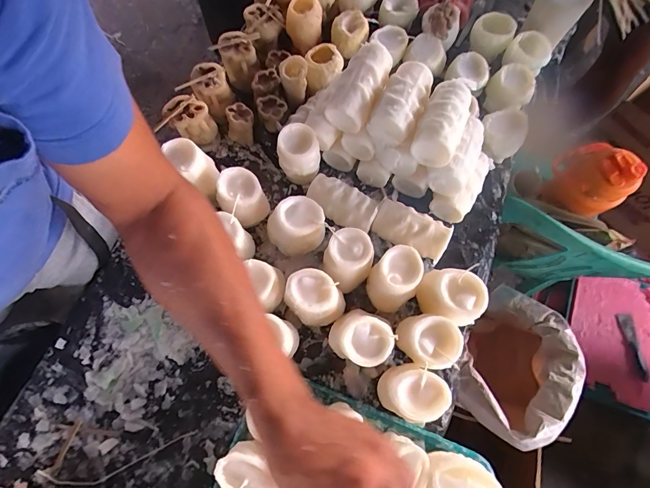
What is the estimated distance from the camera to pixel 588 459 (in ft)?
3.119

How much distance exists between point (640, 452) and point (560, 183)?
0.906 m

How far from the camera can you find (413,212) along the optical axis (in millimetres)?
576

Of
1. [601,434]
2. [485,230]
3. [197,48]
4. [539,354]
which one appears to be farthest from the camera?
[197,48]

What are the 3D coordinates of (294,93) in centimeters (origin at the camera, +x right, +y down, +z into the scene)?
(-5.2, -25.7, 62.4)

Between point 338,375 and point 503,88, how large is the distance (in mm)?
576

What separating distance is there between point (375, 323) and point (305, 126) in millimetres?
300

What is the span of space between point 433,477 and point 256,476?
199mm

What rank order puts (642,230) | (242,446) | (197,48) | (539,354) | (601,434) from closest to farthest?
(242,446) → (539,354) → (601,434) → (642,230) → (197,48)

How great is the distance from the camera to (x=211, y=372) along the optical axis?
53.9 centimetres

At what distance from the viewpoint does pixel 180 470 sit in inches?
19.49

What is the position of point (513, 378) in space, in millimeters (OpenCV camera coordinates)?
(545, 390, 1072)

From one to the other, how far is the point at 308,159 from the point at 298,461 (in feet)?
1.313

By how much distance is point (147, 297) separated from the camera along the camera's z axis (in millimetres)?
561

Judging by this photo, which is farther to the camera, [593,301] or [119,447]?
[593,301]

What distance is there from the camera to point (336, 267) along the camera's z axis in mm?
504

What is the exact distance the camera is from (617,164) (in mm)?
756

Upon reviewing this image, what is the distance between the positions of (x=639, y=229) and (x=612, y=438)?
62.4cm

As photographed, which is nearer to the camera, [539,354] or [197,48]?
[539,354]

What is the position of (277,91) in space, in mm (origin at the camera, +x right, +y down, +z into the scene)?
(-83, -265, 637)

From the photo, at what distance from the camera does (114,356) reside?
53.8 cm

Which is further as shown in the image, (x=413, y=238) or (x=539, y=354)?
(x=539, y=354)

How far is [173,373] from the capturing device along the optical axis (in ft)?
1.761
